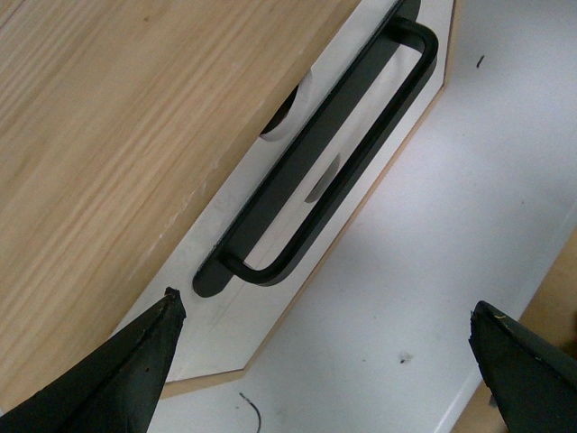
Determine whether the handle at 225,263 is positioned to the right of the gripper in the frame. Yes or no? No
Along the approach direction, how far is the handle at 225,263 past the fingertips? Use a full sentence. The forward offset of the handle at 225,263 from the gripper's fingertips along the approach axis is 0.071 m.
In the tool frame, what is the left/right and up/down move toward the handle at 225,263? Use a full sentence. In gripper coordinates, pointing the fingers straight at the handle at 225,263 calls for a shift of 0.041 m to the left and 0.041 m down.
